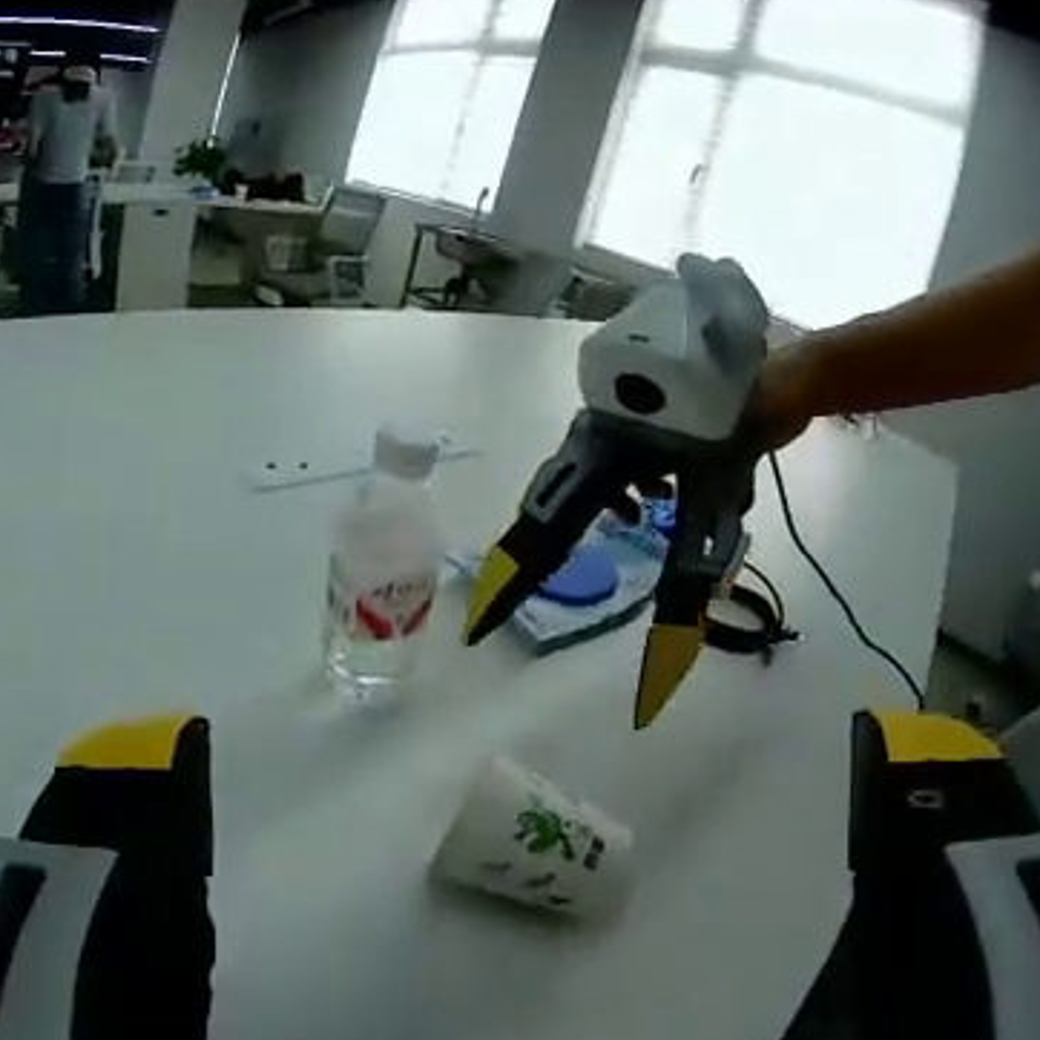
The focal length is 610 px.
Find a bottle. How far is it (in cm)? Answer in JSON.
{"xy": [389, 550], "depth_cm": 29.4}
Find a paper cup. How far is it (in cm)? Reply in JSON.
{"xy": [530, 843], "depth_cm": 22.7}
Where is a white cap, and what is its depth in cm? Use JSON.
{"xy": [403, 449], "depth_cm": 28.3}
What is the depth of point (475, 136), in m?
3.50
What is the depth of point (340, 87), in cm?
430.7
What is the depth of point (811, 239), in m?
2.34
